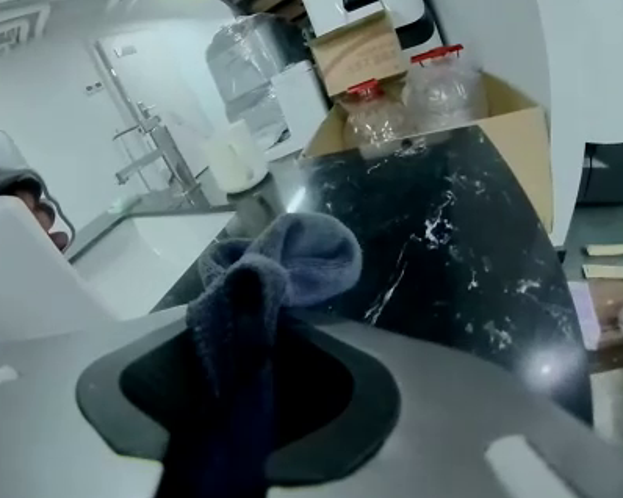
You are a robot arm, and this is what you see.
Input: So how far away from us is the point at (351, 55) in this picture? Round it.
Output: The range from the camera to the point at (351, 55) is 68 cm.
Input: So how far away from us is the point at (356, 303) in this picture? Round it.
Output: The range from the camera to the point at (356, 303) is 15 cm.
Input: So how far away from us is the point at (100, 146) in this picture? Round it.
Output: The range from the camera to the point at (100, 146) is 149 cm.
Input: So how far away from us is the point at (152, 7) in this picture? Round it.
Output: The range from the camera to the point at (152, 7) is 148 cm.
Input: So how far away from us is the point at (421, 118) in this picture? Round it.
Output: The range from the camera to the point at (421, 118) is 70 cm.
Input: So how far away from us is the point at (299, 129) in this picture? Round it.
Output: The range from the camera to the point at (299, 129) is 89 cm.
